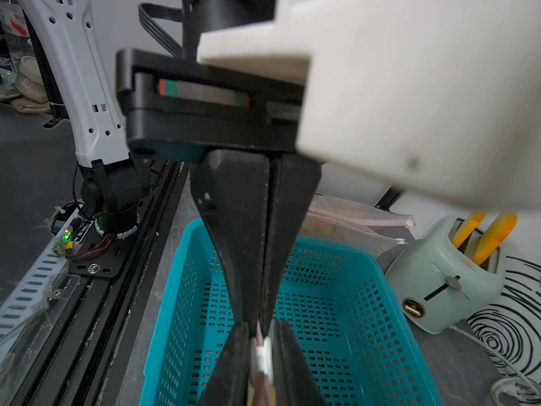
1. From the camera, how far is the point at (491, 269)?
The camera is 44.0 cm from the point at (491, 269).
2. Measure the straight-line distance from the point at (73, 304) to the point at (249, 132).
39.3 cm or so.
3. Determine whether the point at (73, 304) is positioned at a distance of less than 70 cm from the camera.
yes
